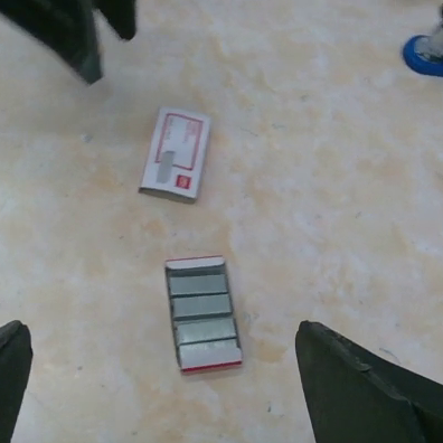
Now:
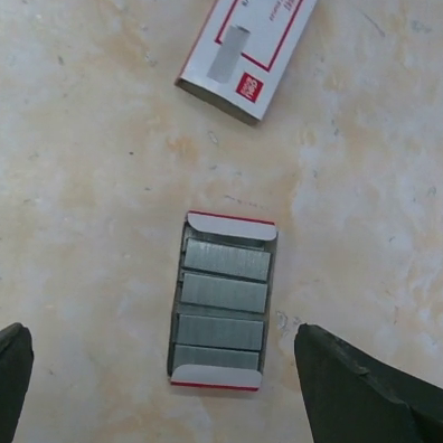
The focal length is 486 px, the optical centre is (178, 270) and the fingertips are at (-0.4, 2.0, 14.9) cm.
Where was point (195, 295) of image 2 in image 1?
[183, 311]
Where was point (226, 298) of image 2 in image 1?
[204, 308]
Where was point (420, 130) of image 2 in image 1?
[297, 182]
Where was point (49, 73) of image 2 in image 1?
[61, 203]
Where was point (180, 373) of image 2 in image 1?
[186, 362]
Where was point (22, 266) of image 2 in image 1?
[68, 321]
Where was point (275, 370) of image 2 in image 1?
[252, 351]
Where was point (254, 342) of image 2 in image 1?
[230, 332]
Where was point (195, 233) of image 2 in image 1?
[172, 272]
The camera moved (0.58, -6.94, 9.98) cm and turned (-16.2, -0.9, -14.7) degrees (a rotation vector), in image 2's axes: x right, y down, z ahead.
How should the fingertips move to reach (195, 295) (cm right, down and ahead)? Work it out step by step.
In image 1: (183, 311)
Lens distortion: small
With the camera's turn undone = (183, 311) rotated by (16.2, 0.9, 14.7) degrees = (198, 175)
Disparity in y = 175 - 295 = -120 px
Pixels from centre = 175 - 270 = -95 px
Depth = (focal length * move down - pixels from centre * move ahead) / disparity = (486 * (-6.94) - (-95) * 9.98) / (-120) = (-3372.84 - (-948.1)) / (-120) = -2424.74 / (-120) = 20.2 cm
Right of the camera = (x - centre x) * depth / focal length = (195 - 178) * 20.2 / 486 = 0.7 cm
Down from the camera = (y - centre y) * depth / focal length = (295 - 270) * 20.2 / 486 = 1.0 cm
From the fingertips = (right, down, depth) - fingertips = (0.7, 1.0, 20.2) - (-0.4, 2.0, 14.9) = (1.1, -1.0, 5.3) cm
Is that point where the fingertips would close? no
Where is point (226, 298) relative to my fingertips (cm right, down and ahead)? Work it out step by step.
In image 1: (204, 308)
Lens distortion: small
With the camera's turn undone = (204, 308) rotated by (16.2, 0.9, 14.7) degrees = (219, 177)
Disparity in y = 177 - 298 = -121 px
Pixels from centre = 177 - 270 = -93 px
Depth = (focal length * move down - pixels from centre * move ahead) / disparity = (486 * (-6.94) - (-93) * 9.98) / (-121) = (-3372.84 - (-928.14)) / (-121) = -2444.7 / (-121) = 20.2 cm
Right of the camera = (x - centre x) * depth / focal length = (226 - 178) * 20.2 / 486 = 2.0 cm
Down from the camera = (y - centre y) * depth / focal length = (298 - 270) * 20.2 / 486 = 1.2 cm
From the fingertips = (right, down, depth) - fingertips = (2.0, 1.2, 20.2) - (-0.4, 2.0, 14.9) = (2.4, -0.8, 5.3) cm
Is that point where the fingertips would close? no
